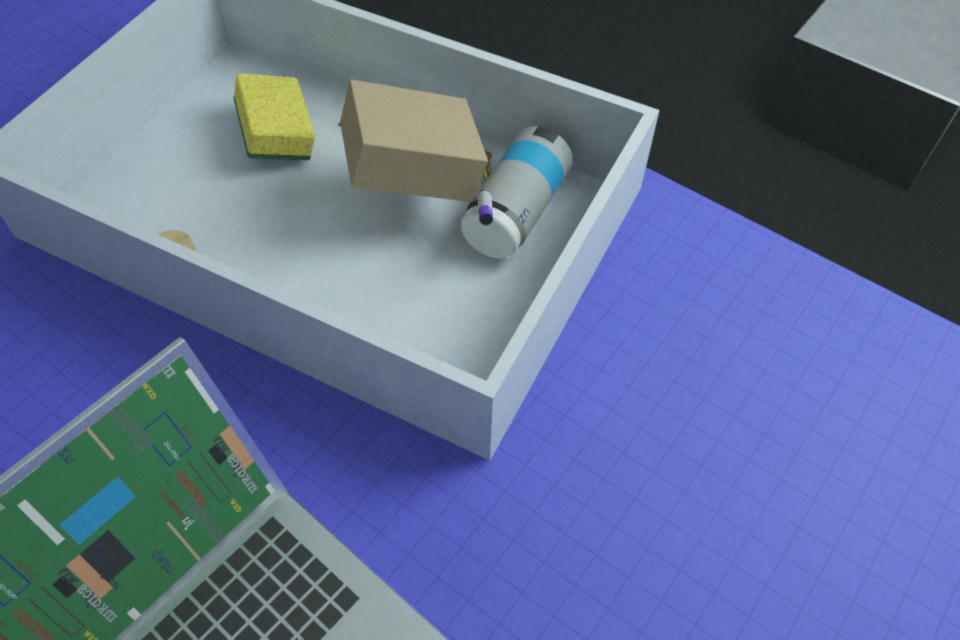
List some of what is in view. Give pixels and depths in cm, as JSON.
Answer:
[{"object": "jar", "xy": [518, 191], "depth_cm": 91.4}, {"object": "sponge", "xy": [273, 117], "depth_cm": 99.7}]

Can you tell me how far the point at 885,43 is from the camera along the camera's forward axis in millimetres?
1985

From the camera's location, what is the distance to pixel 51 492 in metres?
0.621

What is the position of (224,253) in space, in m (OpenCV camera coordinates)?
(-0.284, -0.074, 0.951)

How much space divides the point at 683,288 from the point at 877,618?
0.372 metres

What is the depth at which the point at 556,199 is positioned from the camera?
3.292 ft

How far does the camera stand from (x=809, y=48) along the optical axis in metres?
1.999

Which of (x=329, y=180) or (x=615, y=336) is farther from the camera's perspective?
(x=329, y=180)

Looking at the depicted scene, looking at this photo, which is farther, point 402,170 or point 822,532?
point 402,170

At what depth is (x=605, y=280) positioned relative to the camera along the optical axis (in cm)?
94.0

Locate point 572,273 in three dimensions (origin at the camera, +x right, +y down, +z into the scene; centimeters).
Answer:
(8.9, -4.5, 82.8)

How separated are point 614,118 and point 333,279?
356 mm

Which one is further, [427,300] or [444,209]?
[444,209]

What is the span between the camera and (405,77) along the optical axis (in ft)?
3.439

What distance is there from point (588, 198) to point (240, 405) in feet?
1.502

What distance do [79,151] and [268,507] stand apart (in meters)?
0.502

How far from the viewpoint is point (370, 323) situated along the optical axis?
0.900 meters

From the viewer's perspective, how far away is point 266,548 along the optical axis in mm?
751
